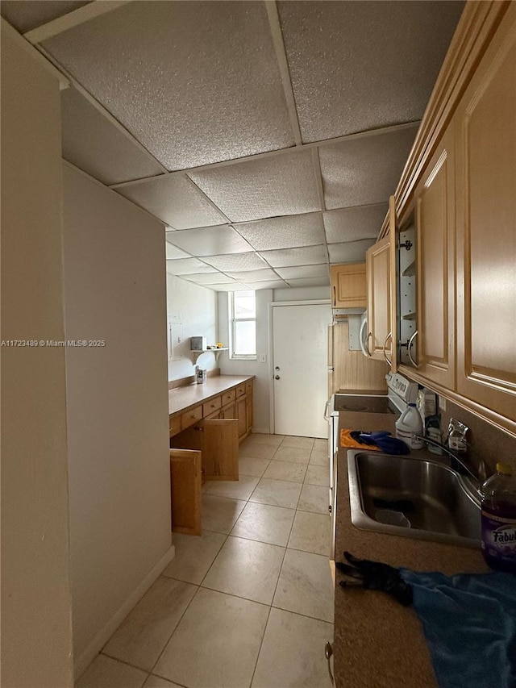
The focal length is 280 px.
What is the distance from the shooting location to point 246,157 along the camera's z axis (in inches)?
49.2

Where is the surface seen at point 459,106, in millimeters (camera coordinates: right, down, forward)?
(500, -589, 690)

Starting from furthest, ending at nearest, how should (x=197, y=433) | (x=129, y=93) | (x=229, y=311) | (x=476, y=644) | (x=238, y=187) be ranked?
(x=229, y=311) → (x=197, y=433) → (x=238, y=187) → (x=129, y=93) → (x=476, y=644)

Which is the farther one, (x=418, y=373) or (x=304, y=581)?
(x=304, y=581)

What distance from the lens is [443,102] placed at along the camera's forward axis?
747 millimetres

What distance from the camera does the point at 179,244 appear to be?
237cm

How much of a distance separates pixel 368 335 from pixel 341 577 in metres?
1.49

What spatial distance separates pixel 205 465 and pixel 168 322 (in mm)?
1662

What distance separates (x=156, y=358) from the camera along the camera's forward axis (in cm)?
185

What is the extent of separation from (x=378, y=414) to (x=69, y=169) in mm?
2492

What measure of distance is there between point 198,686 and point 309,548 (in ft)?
3.32

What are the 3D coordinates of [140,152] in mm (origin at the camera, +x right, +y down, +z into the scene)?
(-504, -824, 1198)

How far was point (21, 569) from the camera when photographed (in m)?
0.69

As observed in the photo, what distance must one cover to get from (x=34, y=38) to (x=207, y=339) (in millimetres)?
3661

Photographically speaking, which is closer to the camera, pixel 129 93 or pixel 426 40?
pixel 426 40

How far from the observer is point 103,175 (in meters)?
1.38

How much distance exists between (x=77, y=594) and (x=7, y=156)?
1.75m

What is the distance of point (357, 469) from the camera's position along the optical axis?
1388 mm

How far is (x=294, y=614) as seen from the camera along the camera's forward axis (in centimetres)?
155

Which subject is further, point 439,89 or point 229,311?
point 229,311

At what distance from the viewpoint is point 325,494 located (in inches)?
107

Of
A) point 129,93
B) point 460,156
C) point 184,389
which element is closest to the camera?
point 460,156

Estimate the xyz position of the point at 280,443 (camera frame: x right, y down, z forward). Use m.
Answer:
(0.32, 1.44, 4.04)
